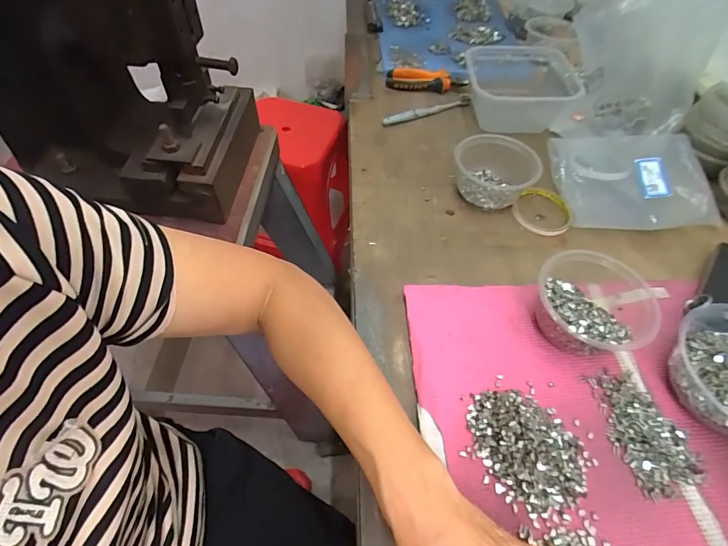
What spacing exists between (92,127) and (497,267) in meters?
0.55

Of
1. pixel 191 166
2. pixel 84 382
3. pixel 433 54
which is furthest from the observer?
pixel 433 54

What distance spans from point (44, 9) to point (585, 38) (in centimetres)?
74.0

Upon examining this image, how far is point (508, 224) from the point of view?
1.783 ft

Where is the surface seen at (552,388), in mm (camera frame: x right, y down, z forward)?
(191, 117, 400)

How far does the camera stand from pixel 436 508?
0.26 metres

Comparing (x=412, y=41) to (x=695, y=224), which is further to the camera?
(x=412, y=41)

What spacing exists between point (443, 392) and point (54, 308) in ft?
1.05

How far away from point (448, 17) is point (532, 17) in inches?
6.90

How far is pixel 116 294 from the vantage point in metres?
0.24

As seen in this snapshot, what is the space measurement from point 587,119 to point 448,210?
1.131 ft

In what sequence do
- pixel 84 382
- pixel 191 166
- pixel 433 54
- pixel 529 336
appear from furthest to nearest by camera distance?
pixel 433 54, pixel 191 166, pixel 529 336, pixel 84 382

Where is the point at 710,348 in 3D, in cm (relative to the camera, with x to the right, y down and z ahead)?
(34.7, 7.6, 39.6)

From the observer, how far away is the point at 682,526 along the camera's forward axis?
1.085 ft

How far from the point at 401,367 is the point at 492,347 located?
100mm

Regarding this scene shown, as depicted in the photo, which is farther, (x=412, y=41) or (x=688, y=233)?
(x=412, y=41)

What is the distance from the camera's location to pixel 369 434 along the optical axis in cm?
27.7

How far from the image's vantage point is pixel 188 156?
51.1 cm

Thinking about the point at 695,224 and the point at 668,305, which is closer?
the point at 668,305

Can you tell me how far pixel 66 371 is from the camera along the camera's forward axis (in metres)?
0.22

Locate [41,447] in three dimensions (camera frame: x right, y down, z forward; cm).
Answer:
(-17.1, 9.3, 21.0)

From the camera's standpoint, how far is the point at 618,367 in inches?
16.24

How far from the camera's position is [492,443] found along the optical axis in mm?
358
